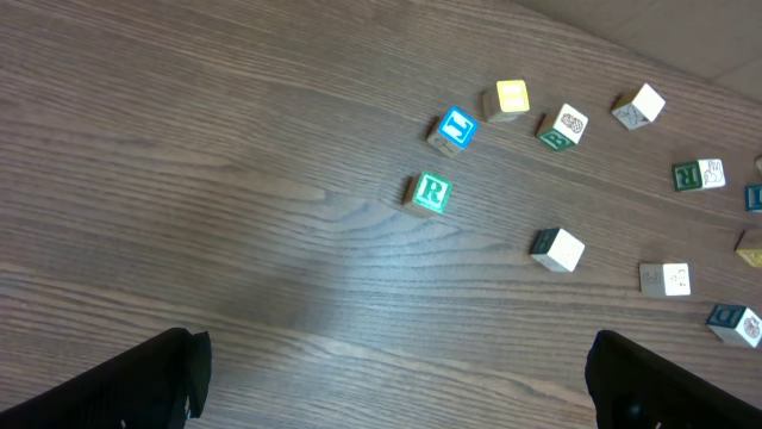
To get to the yellow cube at (506, 97), must the wooden cube at (641, 103) move right or left in the picture?
A: left B: right
A: left

The gripper's maximum opening is 2 cm. Is the yellow cube at (506, 97) too wide to go between the fingers?
A: Yes B: No
A: Yes

Which way, left or right, should the wooden cube at (641, 103) be dragged across the image to reach the green-edged cube at (430, 188)?
A: right B: left
B: left

